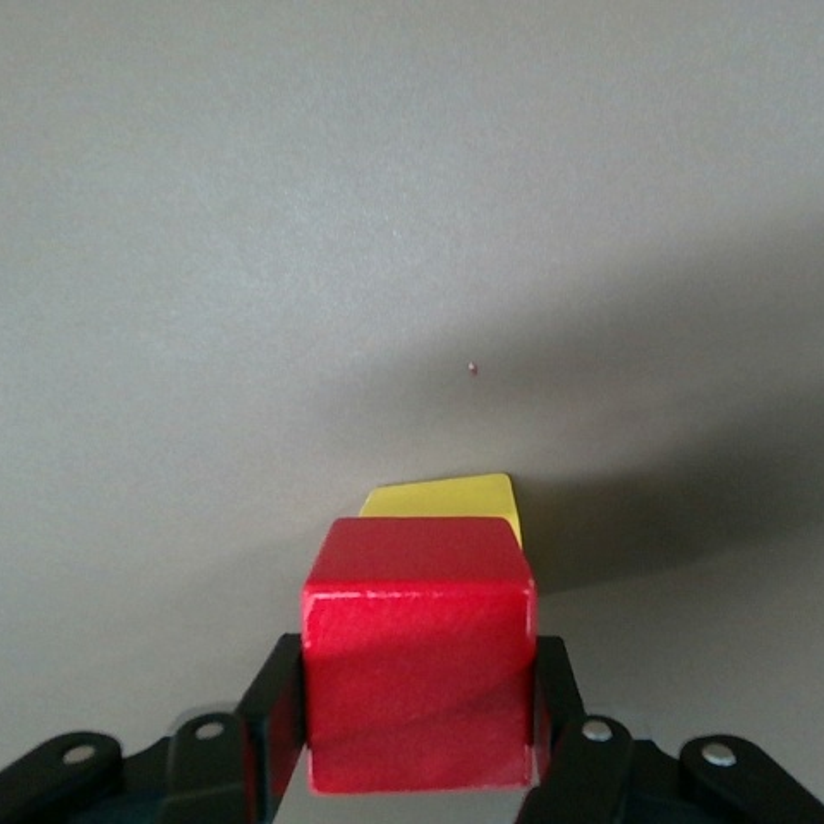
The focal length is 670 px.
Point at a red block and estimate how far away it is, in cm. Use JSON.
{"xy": [419, 605], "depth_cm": 14.4}
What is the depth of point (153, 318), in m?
0.232
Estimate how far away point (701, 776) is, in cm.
10.2
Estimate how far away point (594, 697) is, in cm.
25.6
